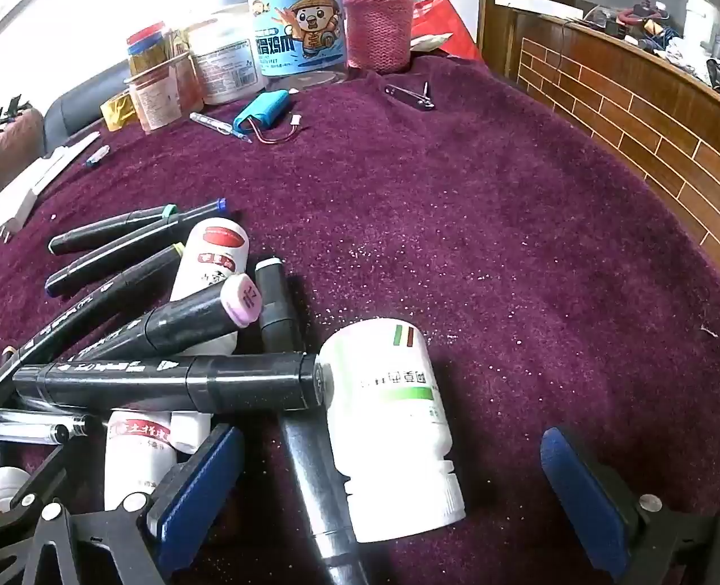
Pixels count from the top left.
(1) Estimate the camera's range to the white green-labelled bottle @ column 395, row 427. Use cm.
Solution: 8.0 centimeters
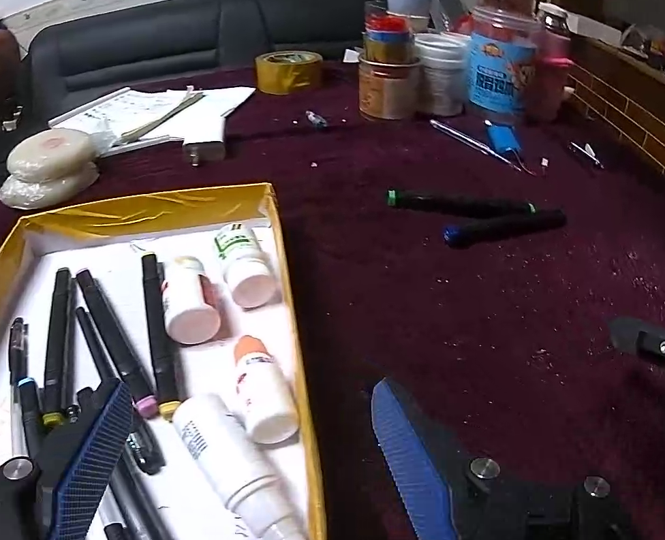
(2) Estimate the camera's range to the tape roll @ column 289, row 69. Use cm.
Solution: 59.2 centimeters
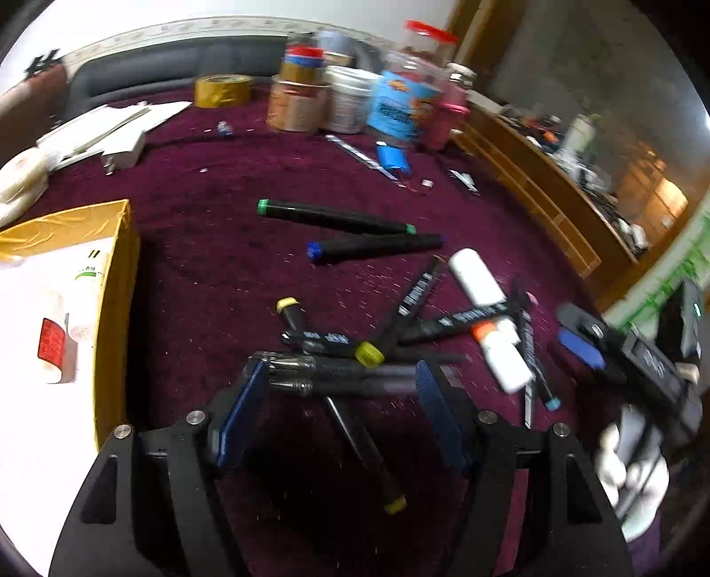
(3) Estimate the camera's range to the yellow-edged box @ column 111, row 310. Use cm.
Solution: 11.2 centimeters
